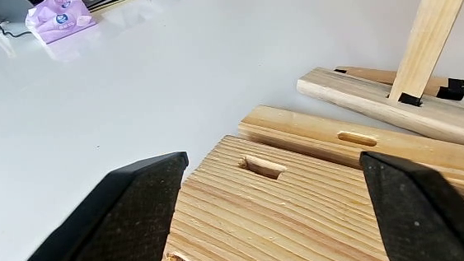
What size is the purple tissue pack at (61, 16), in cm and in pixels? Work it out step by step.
Physical size ≈ 12.2 cm
Opposite edges: (35, 35), (82, 2)
Size in the image = √((82 − 35)² + (35 − 2)²) = 57 px
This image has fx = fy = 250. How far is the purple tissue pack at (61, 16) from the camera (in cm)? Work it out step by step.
Distance from the camera = focal length × physical size ÷ size in the image = 250 × 12.2 ÷ 57 = 53.5 cm
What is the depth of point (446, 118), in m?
0.212
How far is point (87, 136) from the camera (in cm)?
29.0
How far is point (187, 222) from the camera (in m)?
0.167
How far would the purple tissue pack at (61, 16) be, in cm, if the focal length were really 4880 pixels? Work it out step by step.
Distance from the camera = focal length × physical size ÷ size in the image = 4880 × 12.2 ÷ 57 = 1044.5 cm
